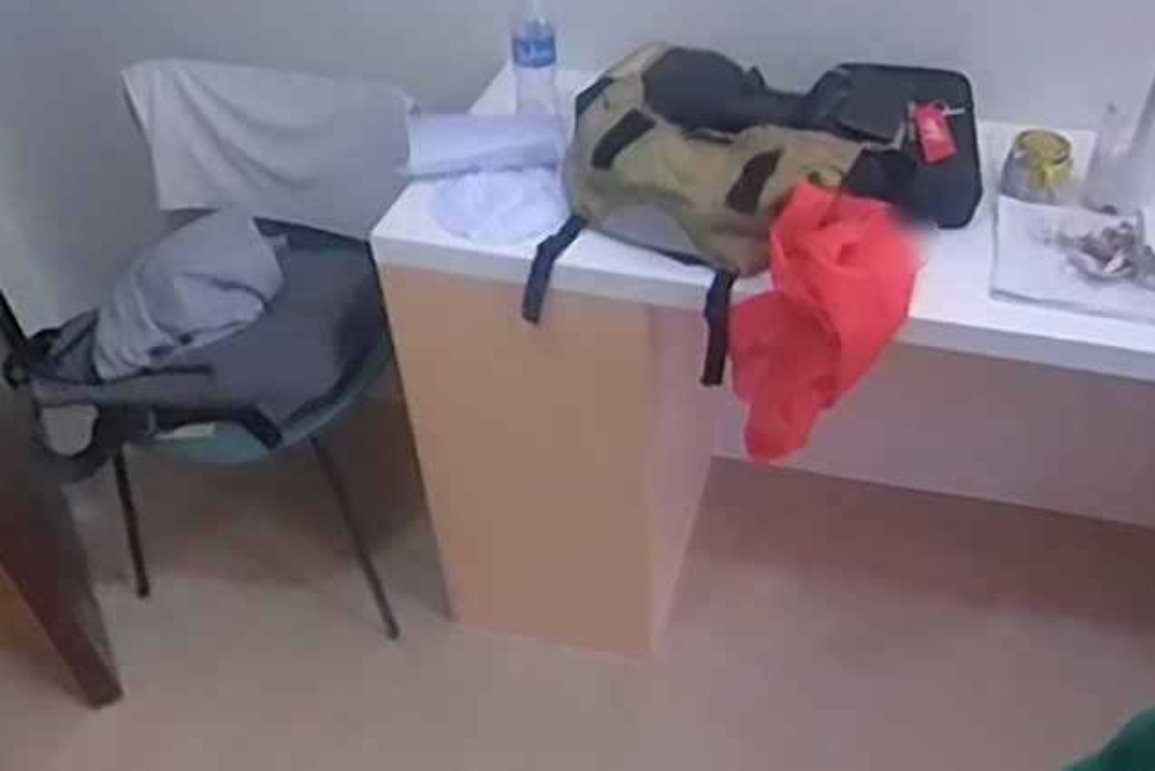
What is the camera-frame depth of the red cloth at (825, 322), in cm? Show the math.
Opposite edges: (882, 201), (756, 462)
True span parallel to the image plane ≈ 35.6 cm
Span in pixels = √((882 − 756)² + (462 − 201)²) = 290 px
Focal length ≈ 1090 px
Depth = focal length × true span / span in pixels = 1090 × 35.6 / 290 = 133.8 cm
